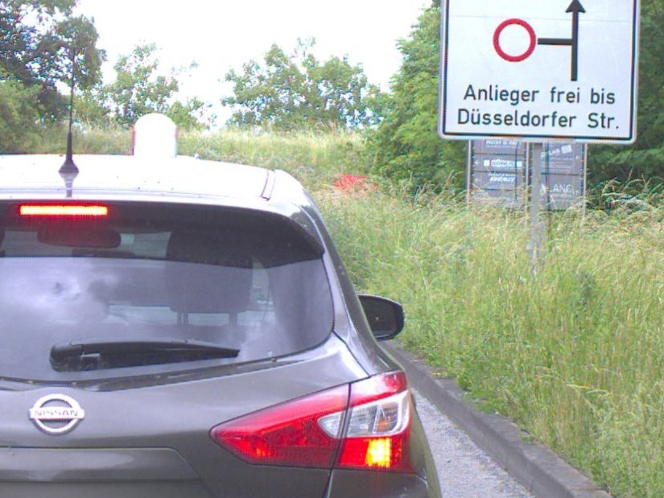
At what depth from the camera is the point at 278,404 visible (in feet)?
19.3

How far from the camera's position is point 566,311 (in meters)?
15.4

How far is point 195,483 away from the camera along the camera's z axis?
230 inches

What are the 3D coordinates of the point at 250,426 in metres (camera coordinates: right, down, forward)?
(-0.17, 0.37, 5.83)

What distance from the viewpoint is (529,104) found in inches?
875

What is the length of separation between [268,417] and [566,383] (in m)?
8.49

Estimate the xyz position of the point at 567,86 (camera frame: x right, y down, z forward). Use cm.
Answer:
(189, -130, 2223)

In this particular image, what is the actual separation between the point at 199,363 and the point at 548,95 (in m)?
16.5

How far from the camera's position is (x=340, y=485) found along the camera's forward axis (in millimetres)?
5938

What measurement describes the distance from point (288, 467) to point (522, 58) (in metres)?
16.5

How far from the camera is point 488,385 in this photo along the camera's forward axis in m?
16.8

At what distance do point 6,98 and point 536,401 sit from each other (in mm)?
60179

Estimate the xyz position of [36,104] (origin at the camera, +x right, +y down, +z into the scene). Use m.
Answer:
(-7.94, -3.87, 73.77)

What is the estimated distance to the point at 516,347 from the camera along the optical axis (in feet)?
49.9

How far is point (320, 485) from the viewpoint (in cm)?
596

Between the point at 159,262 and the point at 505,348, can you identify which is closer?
the point at 159,262

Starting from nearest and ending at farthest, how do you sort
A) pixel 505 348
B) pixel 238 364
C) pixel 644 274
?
1. pixel 238 364
2. pixel 644 274
3. pixel 505 348

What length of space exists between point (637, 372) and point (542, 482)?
0.75 metres

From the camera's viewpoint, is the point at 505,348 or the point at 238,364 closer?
the point at 238,364

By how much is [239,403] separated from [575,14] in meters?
16.6

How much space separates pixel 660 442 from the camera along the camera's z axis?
32.7 feet

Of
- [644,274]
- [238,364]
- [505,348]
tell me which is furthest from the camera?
[505,348]
